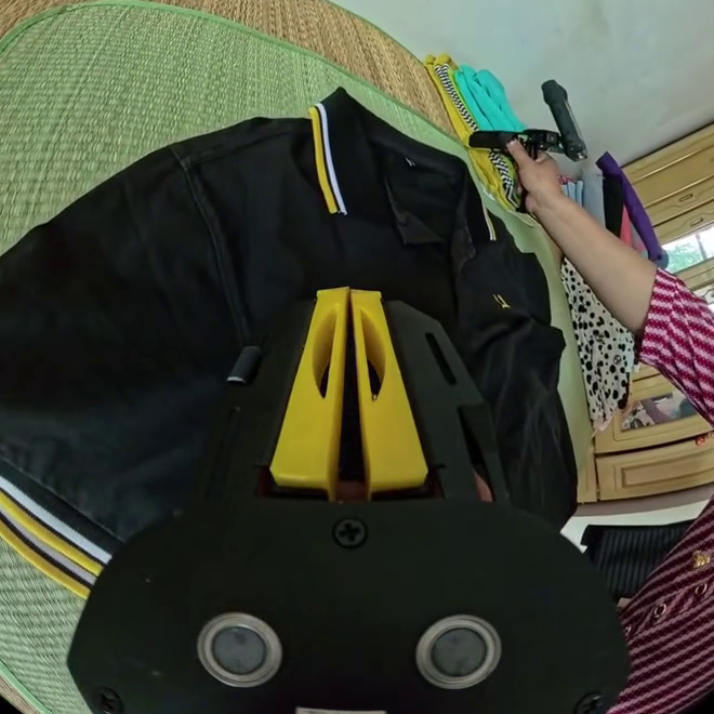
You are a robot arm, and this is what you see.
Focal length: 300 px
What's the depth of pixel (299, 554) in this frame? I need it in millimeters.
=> roughly 51 mm
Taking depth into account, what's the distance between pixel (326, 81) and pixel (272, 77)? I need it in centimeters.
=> roughly 9.5 cm
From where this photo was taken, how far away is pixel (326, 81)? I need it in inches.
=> roughly 11.6 in
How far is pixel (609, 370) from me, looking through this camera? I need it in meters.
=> roughly 0.906 m
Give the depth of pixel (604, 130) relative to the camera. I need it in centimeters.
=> roughly 89.3 cm
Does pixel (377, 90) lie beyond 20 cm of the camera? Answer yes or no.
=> yes
